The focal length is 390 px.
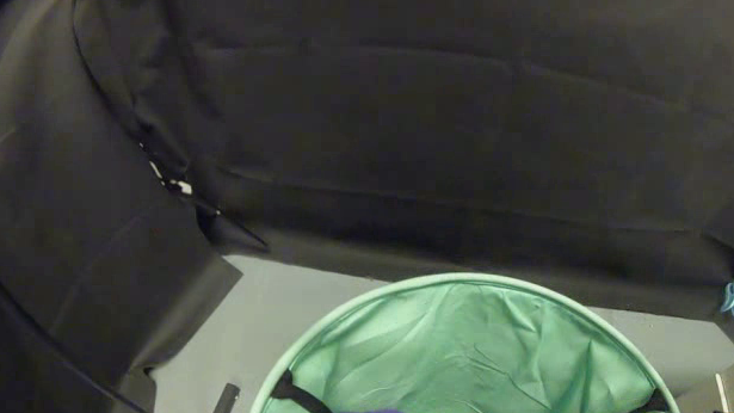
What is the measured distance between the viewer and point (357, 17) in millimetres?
524

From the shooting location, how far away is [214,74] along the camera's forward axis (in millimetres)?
648

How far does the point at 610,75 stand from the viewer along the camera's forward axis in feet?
1.571

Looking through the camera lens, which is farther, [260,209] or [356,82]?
[260,209]

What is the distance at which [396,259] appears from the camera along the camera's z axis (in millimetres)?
900

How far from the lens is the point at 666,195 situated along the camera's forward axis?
1.843 feet

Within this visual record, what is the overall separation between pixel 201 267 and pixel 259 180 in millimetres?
340

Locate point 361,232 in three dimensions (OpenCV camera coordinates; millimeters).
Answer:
(-14, 65, 859)

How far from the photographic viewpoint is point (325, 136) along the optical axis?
0.703 meters

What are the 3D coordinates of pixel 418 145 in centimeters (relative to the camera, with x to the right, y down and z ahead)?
(8.6, -12.5, 66.5)

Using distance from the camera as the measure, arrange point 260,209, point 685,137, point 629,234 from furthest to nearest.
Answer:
point 260,209 → point 629,234 → point 685,137

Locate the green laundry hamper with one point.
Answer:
(467, 324)

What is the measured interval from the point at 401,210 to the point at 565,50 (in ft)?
1.540

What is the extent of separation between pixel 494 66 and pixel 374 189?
35.4cm

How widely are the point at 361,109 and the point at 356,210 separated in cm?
26.3

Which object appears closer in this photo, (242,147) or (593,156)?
(593,156)

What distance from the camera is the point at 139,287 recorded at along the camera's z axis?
2.534 feet

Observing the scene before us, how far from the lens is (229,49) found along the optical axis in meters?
0.603
